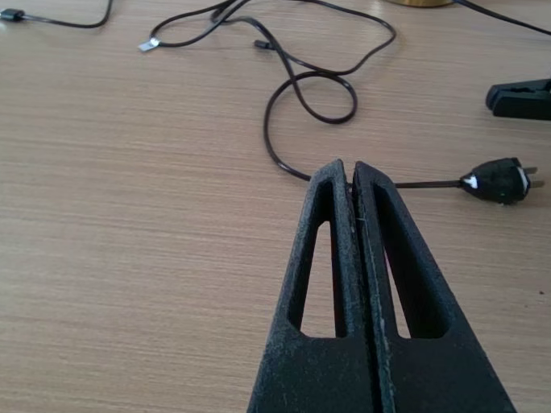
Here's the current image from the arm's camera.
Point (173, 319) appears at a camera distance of 298 mm.
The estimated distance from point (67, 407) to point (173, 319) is 67 mm.
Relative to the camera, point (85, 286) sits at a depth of 314 mm.
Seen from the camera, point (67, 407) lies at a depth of 269 mm.
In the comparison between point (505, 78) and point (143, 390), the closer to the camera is point (143, 390).
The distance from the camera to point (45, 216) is 348 mm.
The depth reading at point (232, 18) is 494 mm.
